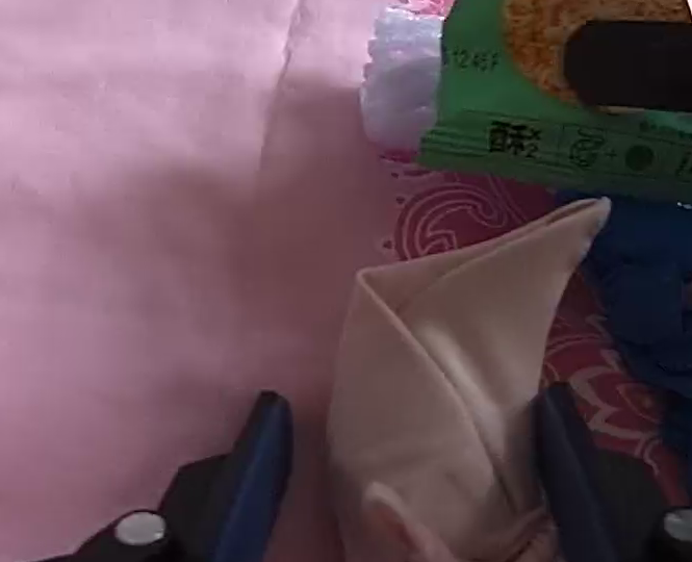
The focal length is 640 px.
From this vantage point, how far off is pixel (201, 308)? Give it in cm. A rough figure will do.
14 cm
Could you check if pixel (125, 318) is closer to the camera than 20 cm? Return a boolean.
True
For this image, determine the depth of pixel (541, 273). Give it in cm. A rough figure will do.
12 cm
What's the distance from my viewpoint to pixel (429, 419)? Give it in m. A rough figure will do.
0.11 m
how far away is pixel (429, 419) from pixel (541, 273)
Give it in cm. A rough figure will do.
4 cm
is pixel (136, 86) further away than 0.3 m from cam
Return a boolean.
False
